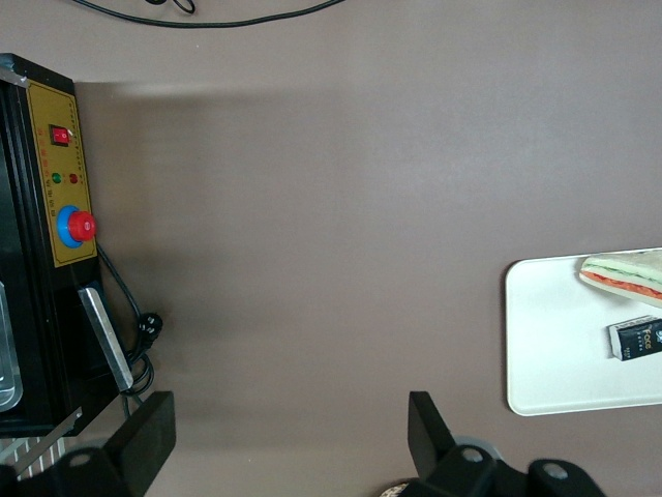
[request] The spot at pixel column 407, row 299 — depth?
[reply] 61.4 centimetres.
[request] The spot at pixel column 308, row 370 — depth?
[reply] 62.5 centimetres.
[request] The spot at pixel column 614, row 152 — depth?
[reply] 59.4 centimetres.
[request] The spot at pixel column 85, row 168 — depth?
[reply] 54.9 centimetres.
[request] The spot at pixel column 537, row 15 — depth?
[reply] 56.0 centimetres.
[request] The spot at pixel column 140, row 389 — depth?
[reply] 61.0 centimetres.
